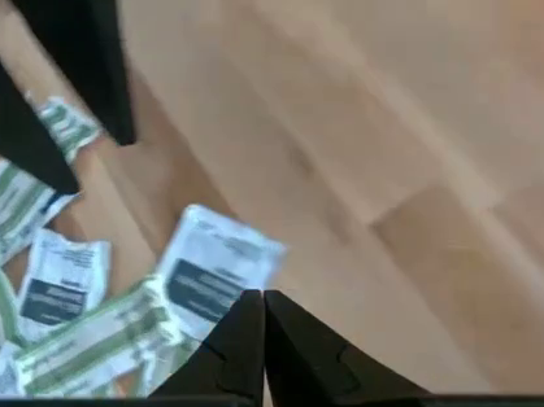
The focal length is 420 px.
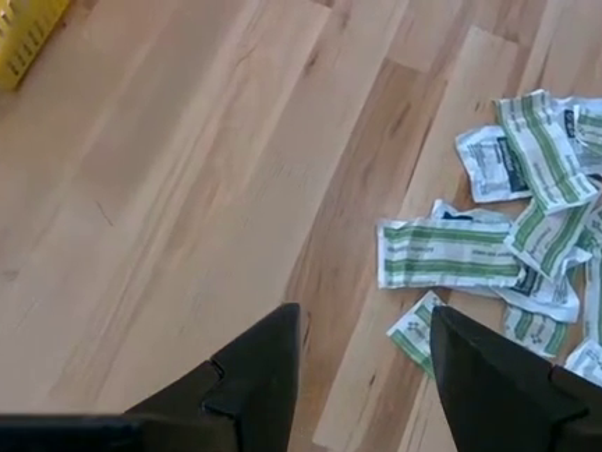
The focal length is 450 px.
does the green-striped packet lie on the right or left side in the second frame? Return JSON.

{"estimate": "right"}

